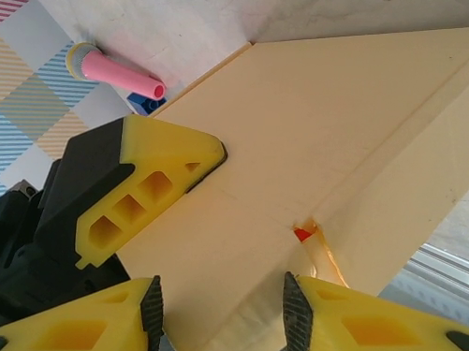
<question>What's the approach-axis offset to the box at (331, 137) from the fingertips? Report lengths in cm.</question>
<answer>4.7 centimetres</answer>
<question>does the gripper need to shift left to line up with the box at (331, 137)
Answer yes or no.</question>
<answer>no</answer>
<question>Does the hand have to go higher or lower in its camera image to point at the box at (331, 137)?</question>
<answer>up</answer>
